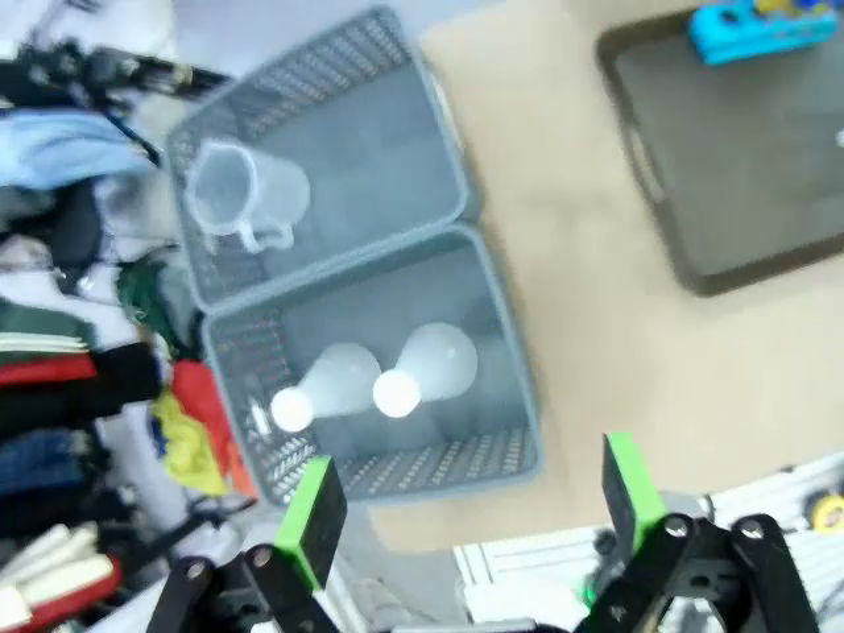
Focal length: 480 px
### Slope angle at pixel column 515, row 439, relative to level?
Approximately 88 degrees.

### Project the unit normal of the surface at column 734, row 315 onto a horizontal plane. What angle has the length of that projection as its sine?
Approximately 0 degrees.

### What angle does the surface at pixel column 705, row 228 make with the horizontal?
Approximately 0 degrees.

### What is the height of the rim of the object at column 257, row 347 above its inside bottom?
Approximately 11.9 cm.

